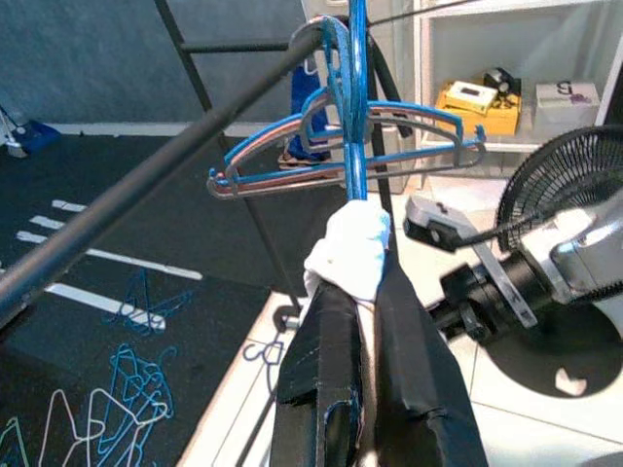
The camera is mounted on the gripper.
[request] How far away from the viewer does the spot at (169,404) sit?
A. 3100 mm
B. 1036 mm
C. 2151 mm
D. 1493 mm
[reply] B.
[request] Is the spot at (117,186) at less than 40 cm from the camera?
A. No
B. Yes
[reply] B.
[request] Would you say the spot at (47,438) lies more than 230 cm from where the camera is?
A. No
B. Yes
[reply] A.
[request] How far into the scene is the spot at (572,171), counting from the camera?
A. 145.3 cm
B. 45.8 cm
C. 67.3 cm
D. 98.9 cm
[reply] C.
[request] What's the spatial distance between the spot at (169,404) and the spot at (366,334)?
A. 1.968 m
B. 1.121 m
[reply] B.
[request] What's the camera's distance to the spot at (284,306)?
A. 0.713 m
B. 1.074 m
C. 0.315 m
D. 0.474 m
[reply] B.
